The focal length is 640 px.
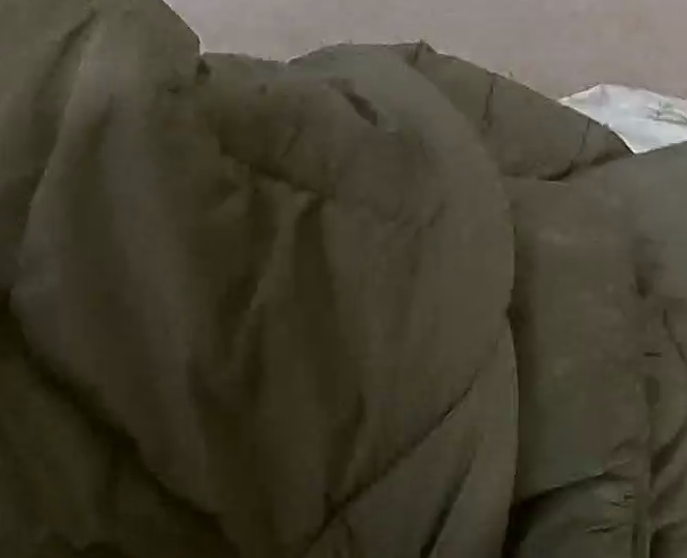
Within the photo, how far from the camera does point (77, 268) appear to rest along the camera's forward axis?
0.092 meters

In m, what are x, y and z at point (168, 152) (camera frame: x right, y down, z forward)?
(-0.028, -0.022, 0.101)

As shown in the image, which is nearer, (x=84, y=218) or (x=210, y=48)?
(x=84, y=218)

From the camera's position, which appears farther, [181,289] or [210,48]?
[210,48]

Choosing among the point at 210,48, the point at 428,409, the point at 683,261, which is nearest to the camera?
the point at 428,409

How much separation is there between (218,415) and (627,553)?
0.248ft

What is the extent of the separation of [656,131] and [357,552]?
375 millimetres

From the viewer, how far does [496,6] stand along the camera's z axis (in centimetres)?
40.1

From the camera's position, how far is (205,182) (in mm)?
105

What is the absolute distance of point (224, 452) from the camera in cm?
9.7

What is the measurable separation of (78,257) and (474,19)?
37.8cm

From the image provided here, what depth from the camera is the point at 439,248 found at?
0.400 ft

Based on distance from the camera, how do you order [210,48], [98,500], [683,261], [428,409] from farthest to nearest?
1. [210,48]
2. [683,261]
3. [428,409]
4. [98,500]

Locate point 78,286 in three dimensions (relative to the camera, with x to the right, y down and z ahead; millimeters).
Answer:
(-40, -1, 92)

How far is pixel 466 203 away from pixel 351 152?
25 millimetres

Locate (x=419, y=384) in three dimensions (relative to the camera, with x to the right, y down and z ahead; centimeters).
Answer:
(1.4, 1.8, 11.2)

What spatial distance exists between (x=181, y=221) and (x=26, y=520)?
52 millimetres

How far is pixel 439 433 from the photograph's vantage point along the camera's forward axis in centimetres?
10.9

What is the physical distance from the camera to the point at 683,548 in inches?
4.01

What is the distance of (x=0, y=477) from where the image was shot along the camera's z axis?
8.2 cm

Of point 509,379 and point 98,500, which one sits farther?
point 509,379

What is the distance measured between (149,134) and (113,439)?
5.0cm

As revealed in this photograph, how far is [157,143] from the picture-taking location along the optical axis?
10.0cm
